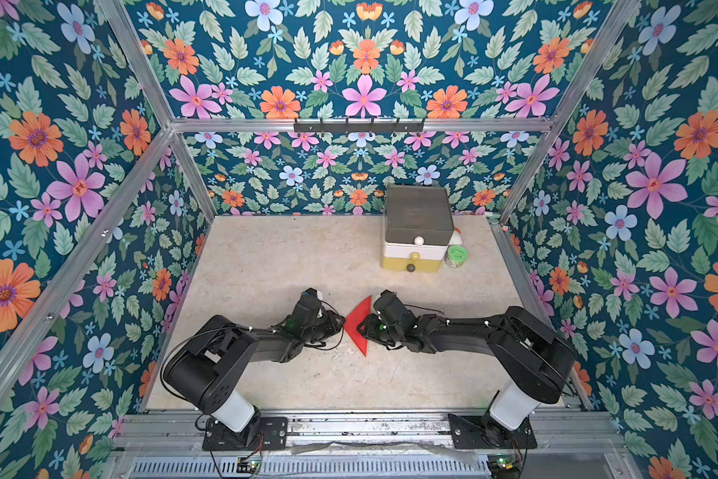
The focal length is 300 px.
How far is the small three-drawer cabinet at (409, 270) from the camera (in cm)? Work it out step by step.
Edge pixels: (379, 267), (439, 272)
Actual size ≈ 20.6 cm
Size in the image = sqrt((439 - 379)^2 + (272 - 267)^2) = 60 px
Distance = focal length * actual size / size in the image = 300 * 20.6 / 60 = 103.0 cm
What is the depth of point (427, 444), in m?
0.740
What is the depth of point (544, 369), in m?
0.463
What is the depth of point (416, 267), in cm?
103.1
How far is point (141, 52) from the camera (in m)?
0.795
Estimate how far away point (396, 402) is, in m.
0.800
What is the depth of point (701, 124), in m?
0.580
